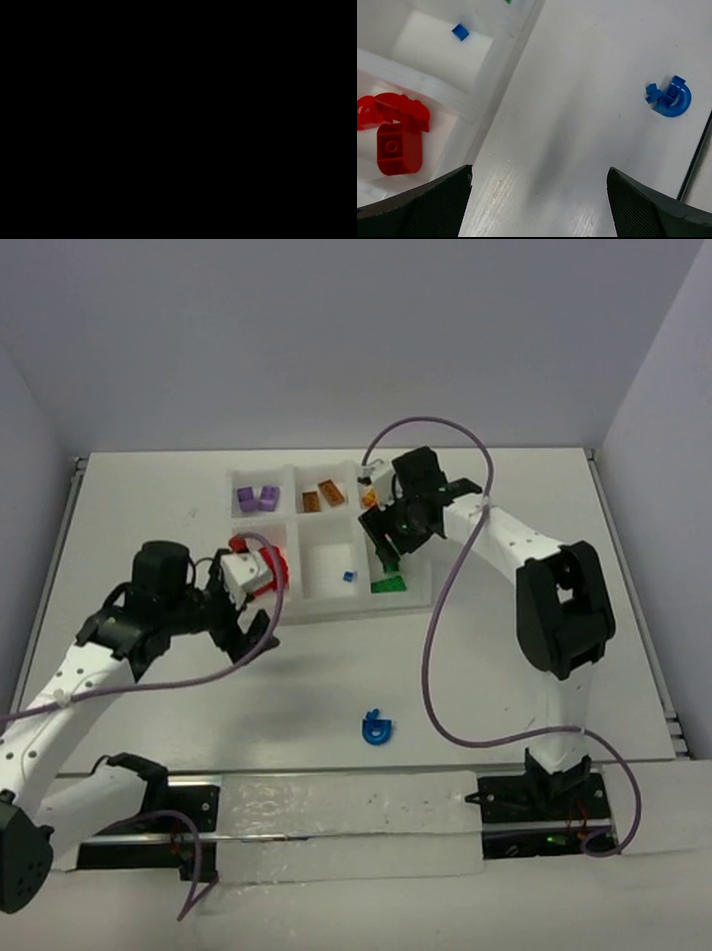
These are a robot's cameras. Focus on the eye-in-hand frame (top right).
how much further forward from the jaw tips to the tiny blue brick near (x=460, y=32)
Tell me briefly.
That'd be 0.238 metres.

Verify: TCP axis passes within 0.05 metres of the tiny blue brick near (x=460, y=32).
No.

